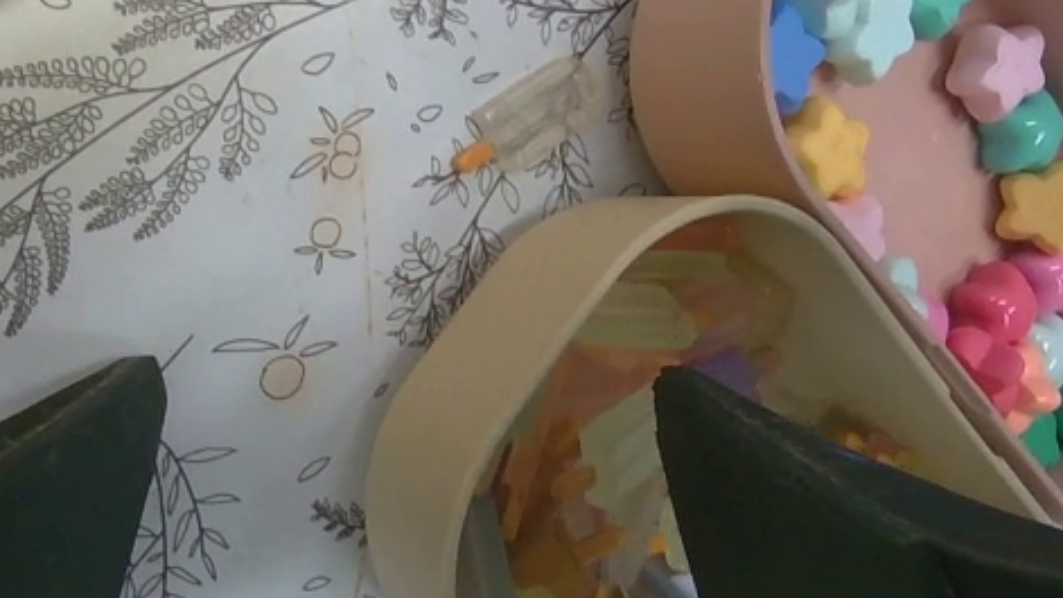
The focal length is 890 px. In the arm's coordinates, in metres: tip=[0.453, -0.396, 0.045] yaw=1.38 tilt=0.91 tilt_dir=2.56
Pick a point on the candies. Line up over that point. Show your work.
Candies: at (998, 73)
Going straight down, the gripper lands at: (357, 365)
Error right in the picture ≈ 0.154 m
Error up in the picture ≈ 0.063 m
Picture right, in the arm's axes = (cos(yaw), sin(yaw)) = (cos(1.38), sin(1.38)) = (0.190, 0.982)
Picture up, in the arm's axes = (-sin(yaw), cos(yaw)) = (-0.982, 0.190)
Move = error right × picture right + error up × picture up = 0.154 × (0.190, 0.982) + 0.063 × (-0.982, 0.190) = (-0.033, 0.163) m
Goal = tip + move = (0.453, -0.396) + (-0.033, 0.163) = (0.420, -0.233) m
Length of the move = √((-0.033)² + 0.163²) = 0.166 m
Lined up already (within 0.02 m)? 0.166 ≥ 0.02, so no
